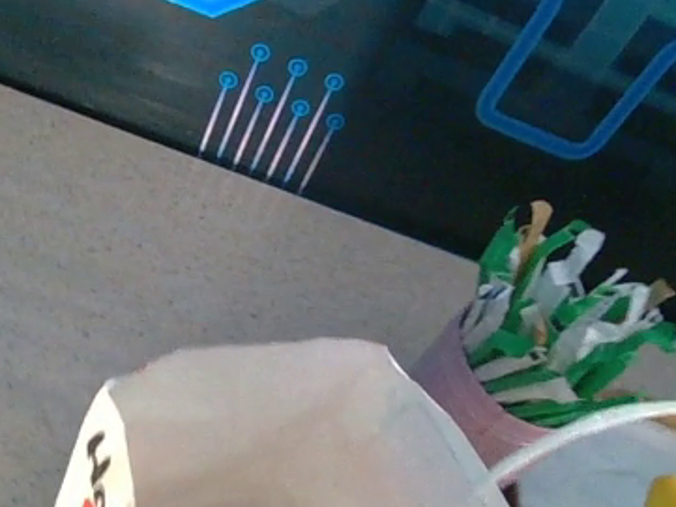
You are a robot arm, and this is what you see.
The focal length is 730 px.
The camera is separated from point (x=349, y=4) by 25 in.
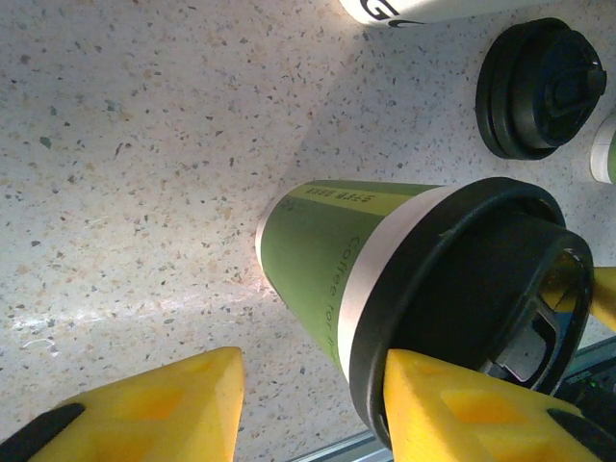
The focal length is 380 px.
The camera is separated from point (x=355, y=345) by 4 in.
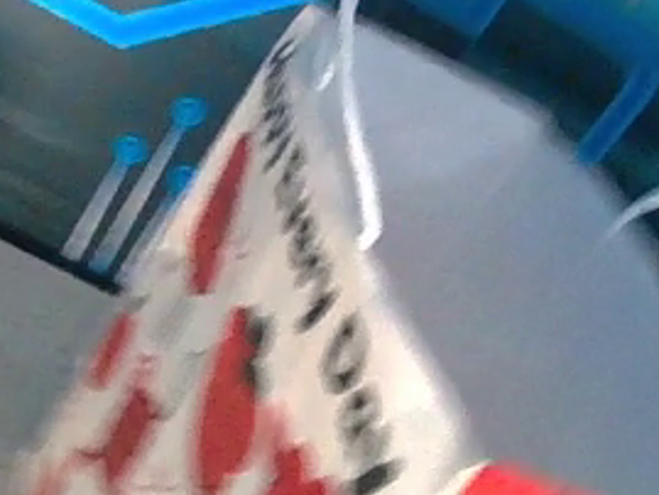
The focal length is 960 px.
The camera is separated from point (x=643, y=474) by 9 in.
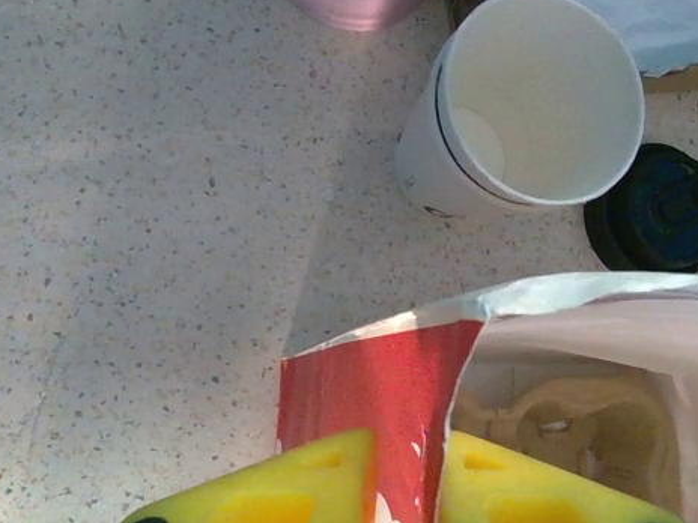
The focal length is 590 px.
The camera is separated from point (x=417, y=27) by 14 in.
